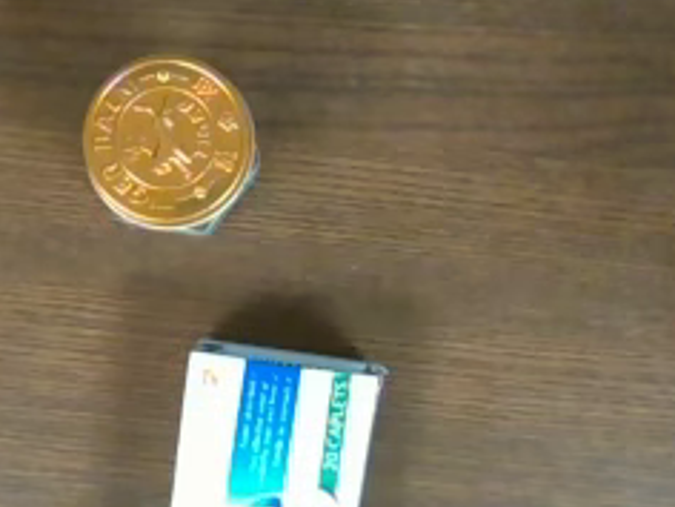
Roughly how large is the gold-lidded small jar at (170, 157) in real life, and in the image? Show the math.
True span ≈ 3.9 cm
Edge pixels: (170, 58), (170, 230)
Span in pixels = 230 − 58 = 172 px
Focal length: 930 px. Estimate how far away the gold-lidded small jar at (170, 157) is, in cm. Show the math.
Distance from the camera = focal length × true span / span in pixels = 930 × 3.9 / 172 = 21.1 cm
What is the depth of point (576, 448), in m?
0.268
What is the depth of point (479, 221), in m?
0.266
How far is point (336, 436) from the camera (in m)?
0.231
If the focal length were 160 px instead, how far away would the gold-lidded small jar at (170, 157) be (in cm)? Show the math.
Distance from the camera = focal length × true span / span in pixels = 160 × 3.9 / 172 = 3.6 cm
